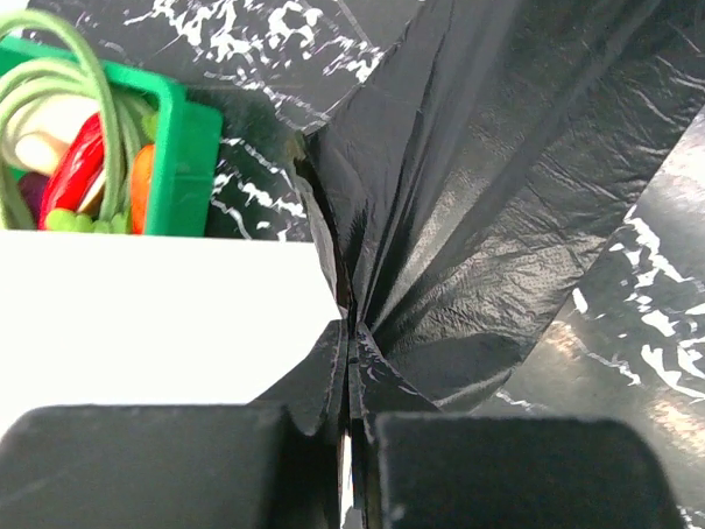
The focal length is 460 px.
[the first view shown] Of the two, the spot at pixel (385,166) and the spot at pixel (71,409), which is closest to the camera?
the spot at pixel (71,409)
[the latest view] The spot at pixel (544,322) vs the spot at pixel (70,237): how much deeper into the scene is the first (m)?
around 0.069m
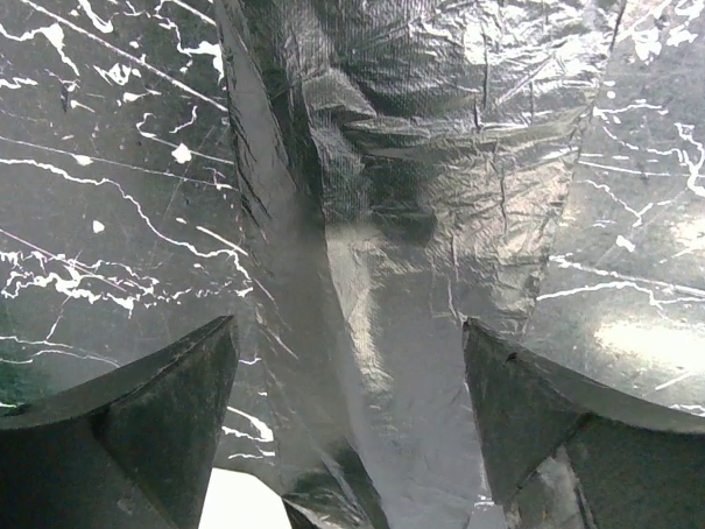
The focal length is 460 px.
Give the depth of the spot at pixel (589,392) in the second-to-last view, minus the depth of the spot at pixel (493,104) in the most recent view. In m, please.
0.099m
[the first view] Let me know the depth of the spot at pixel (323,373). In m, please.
around 0.095m
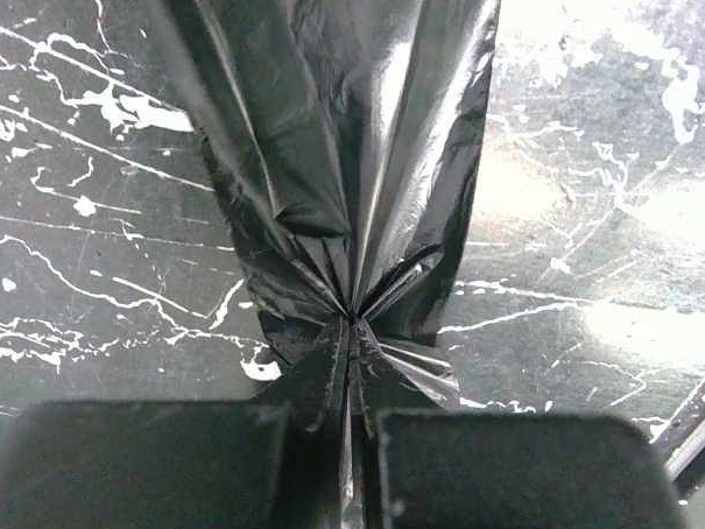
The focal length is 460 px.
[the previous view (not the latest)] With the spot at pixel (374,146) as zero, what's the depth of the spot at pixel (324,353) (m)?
around 0.052m
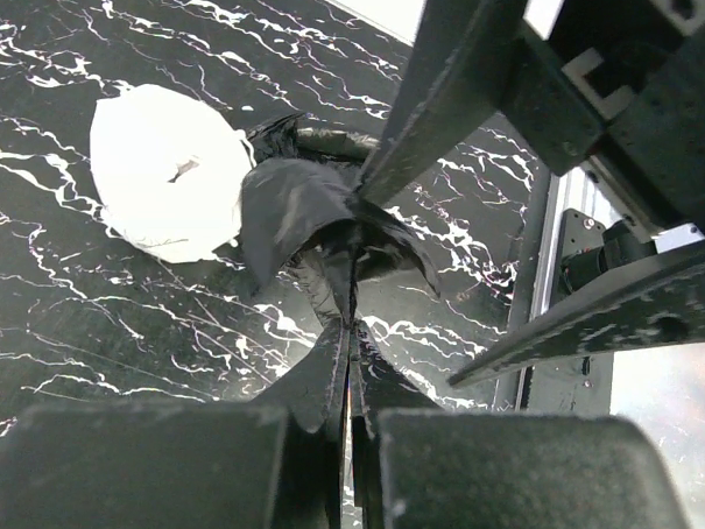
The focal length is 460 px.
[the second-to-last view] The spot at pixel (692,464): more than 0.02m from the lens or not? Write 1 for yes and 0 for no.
1
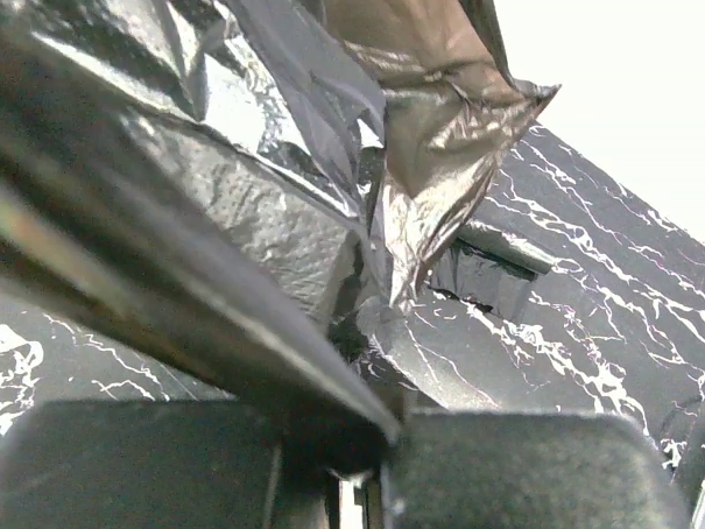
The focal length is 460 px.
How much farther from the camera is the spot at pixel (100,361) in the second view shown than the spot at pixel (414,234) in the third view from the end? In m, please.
0.062m
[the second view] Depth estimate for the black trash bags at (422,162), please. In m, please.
around 0.157m
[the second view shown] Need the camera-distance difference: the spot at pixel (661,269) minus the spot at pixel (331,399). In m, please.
around -0.046m
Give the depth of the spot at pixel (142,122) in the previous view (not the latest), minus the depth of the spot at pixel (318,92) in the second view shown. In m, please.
0.221m
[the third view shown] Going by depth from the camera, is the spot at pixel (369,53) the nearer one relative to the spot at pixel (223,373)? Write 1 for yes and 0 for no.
1
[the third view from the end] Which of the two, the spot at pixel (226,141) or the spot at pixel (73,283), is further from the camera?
the spot at pixel (73,283)
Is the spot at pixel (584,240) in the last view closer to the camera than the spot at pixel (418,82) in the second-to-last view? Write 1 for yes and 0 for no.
0
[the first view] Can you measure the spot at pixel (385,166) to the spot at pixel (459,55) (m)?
around 0.072m
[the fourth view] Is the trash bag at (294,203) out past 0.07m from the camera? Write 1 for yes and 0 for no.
1
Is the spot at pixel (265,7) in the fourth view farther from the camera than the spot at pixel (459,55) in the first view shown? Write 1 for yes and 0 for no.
1
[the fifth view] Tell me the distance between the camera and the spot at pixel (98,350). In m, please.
around 0.372m
